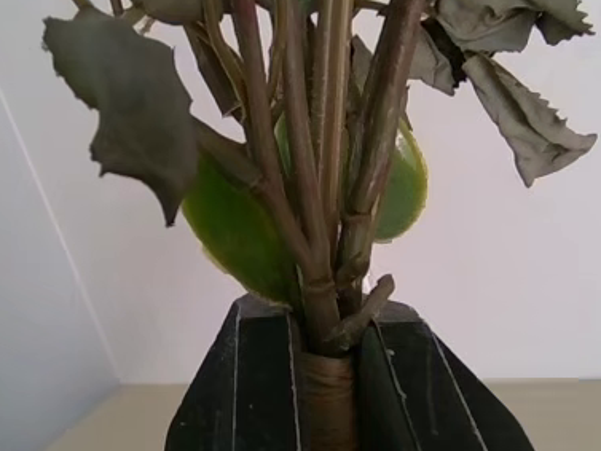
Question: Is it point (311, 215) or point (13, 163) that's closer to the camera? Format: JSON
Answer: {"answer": "point (311, 215)"}

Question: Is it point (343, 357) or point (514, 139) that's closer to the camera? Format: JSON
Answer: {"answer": "point (343, 357)"}

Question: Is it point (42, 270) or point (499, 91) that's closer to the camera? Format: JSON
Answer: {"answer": "point (499, 91)"}

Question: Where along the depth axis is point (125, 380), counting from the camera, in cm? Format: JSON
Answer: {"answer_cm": 85.7}

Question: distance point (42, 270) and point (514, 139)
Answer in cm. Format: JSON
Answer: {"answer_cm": 85.1}

